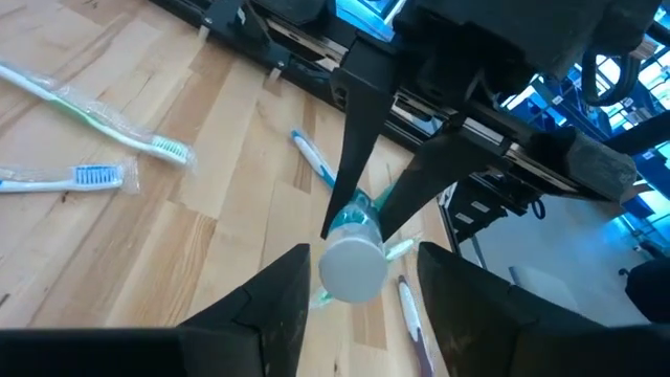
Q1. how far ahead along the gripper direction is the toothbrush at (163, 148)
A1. around 18.6 cm

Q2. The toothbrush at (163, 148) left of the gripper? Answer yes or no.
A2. yes

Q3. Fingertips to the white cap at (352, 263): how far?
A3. around 0.7 cm

